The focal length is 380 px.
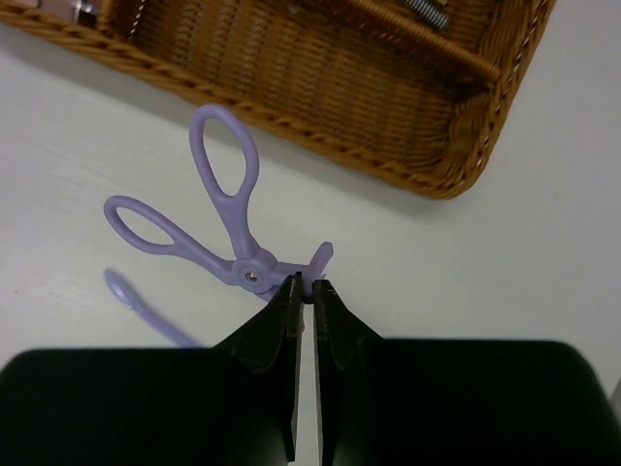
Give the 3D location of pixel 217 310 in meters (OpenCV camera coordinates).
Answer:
(-0.076, 0.067, 0.325)

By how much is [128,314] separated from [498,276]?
0.34m

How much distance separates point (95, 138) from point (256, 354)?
277mm

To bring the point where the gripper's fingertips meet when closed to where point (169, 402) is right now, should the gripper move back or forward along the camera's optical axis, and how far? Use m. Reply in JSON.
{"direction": "back", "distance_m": 0.116}

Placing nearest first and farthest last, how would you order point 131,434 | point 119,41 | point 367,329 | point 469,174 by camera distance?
point 131,434 < point 367,329 < point 119,41 < point 469,174

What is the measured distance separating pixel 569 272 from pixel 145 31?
0.44 m

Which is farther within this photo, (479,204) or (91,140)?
(479,204)

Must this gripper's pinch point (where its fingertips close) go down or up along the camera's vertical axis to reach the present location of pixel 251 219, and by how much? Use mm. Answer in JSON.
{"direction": "up", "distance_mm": 30}

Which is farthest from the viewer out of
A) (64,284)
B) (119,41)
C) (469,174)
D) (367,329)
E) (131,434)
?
(64,284)

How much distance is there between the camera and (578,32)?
34.3 centimetres

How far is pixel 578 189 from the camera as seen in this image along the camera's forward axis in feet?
1.21

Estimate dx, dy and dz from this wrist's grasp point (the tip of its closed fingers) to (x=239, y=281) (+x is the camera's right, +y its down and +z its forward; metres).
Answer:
(-0.029, 0.001, 0.016)

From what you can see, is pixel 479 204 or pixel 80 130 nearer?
pixel 80 130

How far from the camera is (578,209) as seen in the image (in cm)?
37.2

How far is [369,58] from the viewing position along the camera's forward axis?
12.14 inches

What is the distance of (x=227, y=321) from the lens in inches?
12.90

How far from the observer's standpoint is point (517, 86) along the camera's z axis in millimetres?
276

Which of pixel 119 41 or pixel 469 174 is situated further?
pixel 469 174

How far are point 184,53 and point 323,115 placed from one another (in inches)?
4.51

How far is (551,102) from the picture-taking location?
13.74 inches

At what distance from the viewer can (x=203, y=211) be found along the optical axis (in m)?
0.31

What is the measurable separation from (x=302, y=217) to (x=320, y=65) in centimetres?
12.3

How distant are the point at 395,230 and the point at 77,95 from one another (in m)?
0.28

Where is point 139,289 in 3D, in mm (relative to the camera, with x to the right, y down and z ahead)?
(-137, 48, 311)

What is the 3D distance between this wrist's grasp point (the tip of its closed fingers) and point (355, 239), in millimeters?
192

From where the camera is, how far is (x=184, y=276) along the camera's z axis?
316mm

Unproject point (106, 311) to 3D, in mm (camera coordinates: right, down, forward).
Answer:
(-164, 65, 309)
